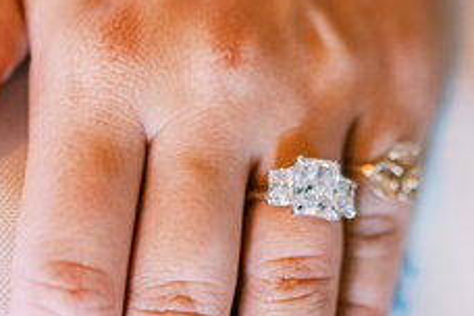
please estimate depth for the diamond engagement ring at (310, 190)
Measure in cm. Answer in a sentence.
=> It's roughly 30.4 centimetres from the lens.
